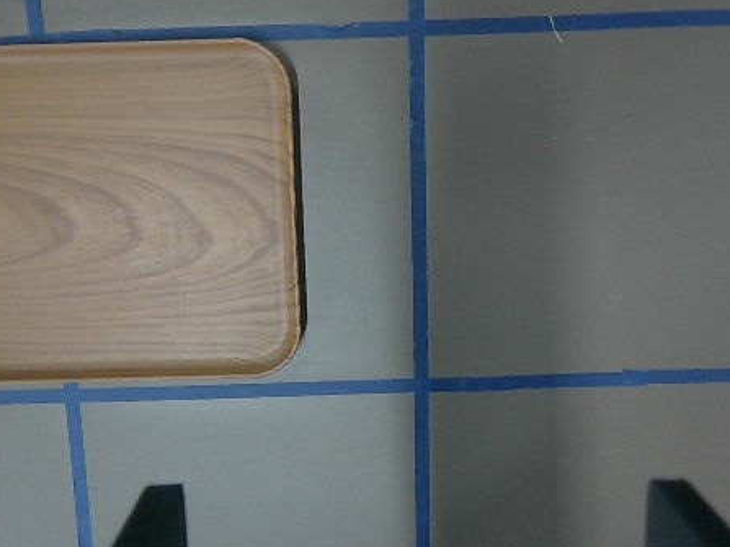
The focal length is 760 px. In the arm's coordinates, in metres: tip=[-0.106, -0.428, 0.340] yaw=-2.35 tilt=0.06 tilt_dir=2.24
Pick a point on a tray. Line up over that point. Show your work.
Tray: pixel (56, 211)
Spot straight below the gripper: (375, 230)
Error right in the image ≈ -0.211 m
Error up in the image ≈ 0.015 m
Image right, in the arm's axes = (cos(yaw), sin(yaw)) = (cos(-2.35), sin(-2.35)) = (-0.703, -0.711)
Image up, in the arm's axes = (-sin(yaw), cos(yaw)) = (0.711, -0.703)
Move = error right · image right + error up · image up = -0.211 · (-0.703, -0.711) + 0.015 · (0.711, -0.703) = (0.159, 0.139) m
New position = tip + move = (-0.106, -0.428) + (0.159, 0.139) = (0.053, -0.289) m
Length of the move = √(0.159² + 0.139²) = 0.211 m
Already lined up (within 0.02 m)? 0.211 ≥ 0.02, so no
